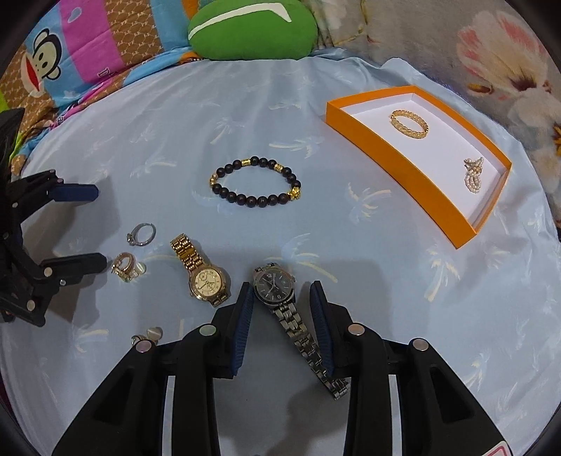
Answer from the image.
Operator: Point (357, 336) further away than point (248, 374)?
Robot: no
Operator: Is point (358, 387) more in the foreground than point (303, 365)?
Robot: yes
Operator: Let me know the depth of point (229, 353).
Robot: roughly 7.0cm
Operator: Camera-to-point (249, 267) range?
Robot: roughly 13.7cm
